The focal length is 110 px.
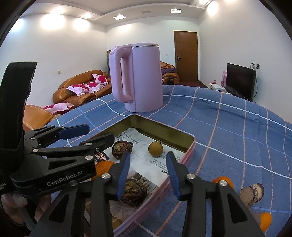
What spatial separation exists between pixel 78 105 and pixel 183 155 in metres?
1.909

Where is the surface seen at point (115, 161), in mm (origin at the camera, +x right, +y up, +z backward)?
(-58, -66, -192)

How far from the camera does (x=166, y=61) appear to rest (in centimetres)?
360.0

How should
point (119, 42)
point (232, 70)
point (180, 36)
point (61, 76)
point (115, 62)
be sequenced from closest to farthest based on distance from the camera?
1. point (115, 62)
2. point (232, 70)
3. point (61, 76)
4. point (180, 36)
5. point (119, 42)

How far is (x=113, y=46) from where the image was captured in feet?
11.256

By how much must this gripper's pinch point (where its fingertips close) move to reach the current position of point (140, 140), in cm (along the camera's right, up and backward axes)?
(-1.5, 0.5, -10.8)

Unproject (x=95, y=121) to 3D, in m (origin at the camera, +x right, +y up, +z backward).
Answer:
(-0.156, 0.012, -0.315)

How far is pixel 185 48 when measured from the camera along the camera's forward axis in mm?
3203

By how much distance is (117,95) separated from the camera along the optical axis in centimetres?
27.9

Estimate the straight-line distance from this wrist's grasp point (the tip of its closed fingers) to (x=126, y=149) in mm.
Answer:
74

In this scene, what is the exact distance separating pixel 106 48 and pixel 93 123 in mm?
4574

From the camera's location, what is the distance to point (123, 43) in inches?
131.77

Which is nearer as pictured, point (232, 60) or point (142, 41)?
point (232, 60)

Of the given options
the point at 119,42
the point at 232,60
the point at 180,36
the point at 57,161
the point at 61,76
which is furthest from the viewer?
the point at 119,42

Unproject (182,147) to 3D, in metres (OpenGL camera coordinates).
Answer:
(0.065, -0.040, -0.197)

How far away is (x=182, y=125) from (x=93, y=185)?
0.248 meters

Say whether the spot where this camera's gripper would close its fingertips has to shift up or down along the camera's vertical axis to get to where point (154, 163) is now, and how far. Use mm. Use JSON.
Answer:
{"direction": "down", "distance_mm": 29}

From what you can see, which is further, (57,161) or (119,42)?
(119,42)

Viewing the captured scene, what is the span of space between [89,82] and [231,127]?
3.075 m

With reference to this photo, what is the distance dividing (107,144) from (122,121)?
9.9cm

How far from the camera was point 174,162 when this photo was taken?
0.096m

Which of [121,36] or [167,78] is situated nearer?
[167,78]

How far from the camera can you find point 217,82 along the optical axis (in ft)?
7.310

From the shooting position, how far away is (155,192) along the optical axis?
0.100m

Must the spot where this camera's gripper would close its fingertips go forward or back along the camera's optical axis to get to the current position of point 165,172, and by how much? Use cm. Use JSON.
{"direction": "forward", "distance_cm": 3.7}

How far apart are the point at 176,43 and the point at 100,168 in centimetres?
442.5

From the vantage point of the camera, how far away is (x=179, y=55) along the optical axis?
3.396 metres
